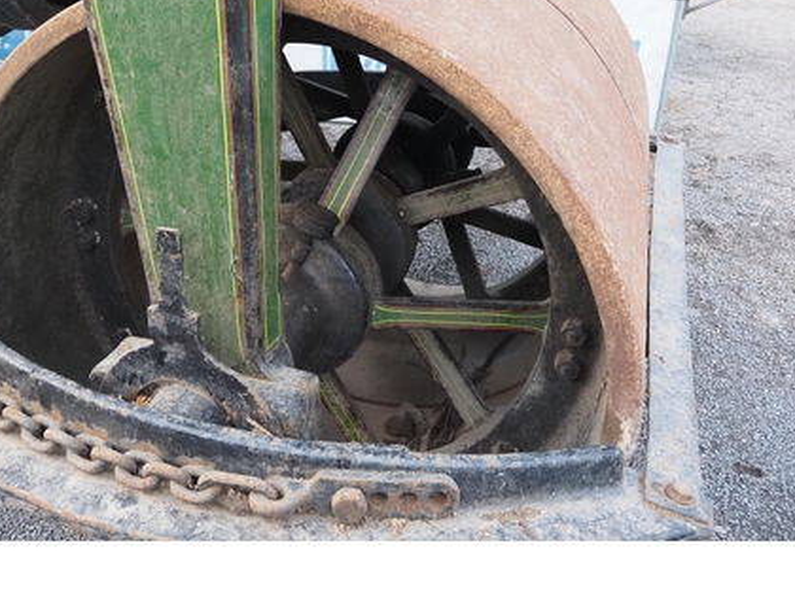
[INFO] farther item, the green metal bracket vs the wheel spoke located at column 460, row 315: The wheel spoke
[INFO] the wheel spoke located at column 460, row 315 to the green metal bracket located at column 220, row 27 dist: 2.5 feet
